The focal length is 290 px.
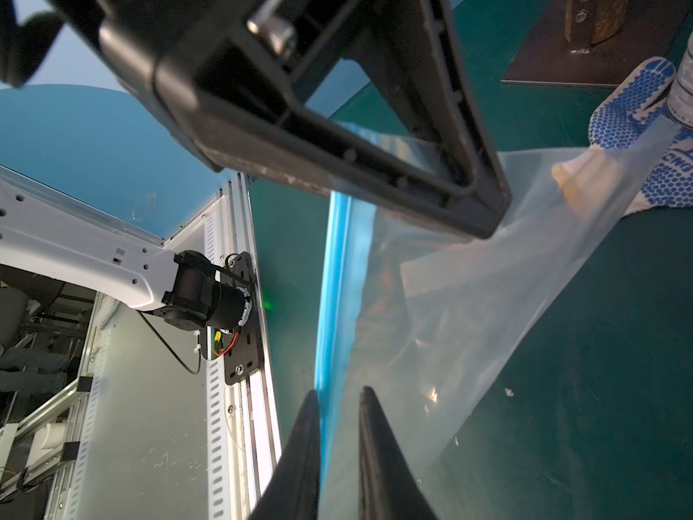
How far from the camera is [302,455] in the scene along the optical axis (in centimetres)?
6.9

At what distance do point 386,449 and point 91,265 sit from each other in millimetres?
327

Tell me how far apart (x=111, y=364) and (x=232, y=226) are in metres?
0.41

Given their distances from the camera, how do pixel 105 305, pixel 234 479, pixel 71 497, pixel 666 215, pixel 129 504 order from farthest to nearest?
pixel 105 305
pixel 71 497
pixel 129 504
pixel 234 479
pixel 666 215

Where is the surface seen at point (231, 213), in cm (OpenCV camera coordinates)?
(-25.3, -9.7, 62.0)

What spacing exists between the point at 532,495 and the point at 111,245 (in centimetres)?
43.1

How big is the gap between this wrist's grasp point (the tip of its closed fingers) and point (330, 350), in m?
0.02

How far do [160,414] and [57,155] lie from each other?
19.21 inches

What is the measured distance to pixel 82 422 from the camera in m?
0.62

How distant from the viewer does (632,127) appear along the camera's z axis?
28.6 cm

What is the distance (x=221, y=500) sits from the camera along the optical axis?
38.6 cm

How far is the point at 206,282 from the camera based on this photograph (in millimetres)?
391

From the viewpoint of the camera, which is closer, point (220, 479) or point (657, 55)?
point (657, 55)

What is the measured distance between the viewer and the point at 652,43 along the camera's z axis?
310 mm

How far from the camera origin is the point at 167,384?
523mm

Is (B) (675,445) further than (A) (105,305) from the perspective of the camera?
No

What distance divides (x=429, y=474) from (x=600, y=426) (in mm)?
142

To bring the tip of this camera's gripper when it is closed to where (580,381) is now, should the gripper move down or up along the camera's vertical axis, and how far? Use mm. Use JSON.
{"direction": "down", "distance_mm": 46}

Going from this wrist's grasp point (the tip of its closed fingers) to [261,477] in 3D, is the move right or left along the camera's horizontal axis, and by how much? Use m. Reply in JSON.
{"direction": "left", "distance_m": 0.102}

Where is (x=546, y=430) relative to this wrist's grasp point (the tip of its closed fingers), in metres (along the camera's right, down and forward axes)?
(0.167, 0.084, 0.156)

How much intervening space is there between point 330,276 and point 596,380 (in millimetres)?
271

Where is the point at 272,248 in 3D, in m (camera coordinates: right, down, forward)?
(-0.132, -0.020, 0.510)

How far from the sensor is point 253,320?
0.46m

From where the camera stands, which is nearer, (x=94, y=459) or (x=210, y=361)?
(x=210, y=361)

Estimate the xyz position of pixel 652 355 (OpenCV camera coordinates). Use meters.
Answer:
(0.232, 0.068, 0.237)

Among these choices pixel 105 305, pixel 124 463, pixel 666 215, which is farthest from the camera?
pixel 105 305

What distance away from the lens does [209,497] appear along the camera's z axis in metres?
0.40
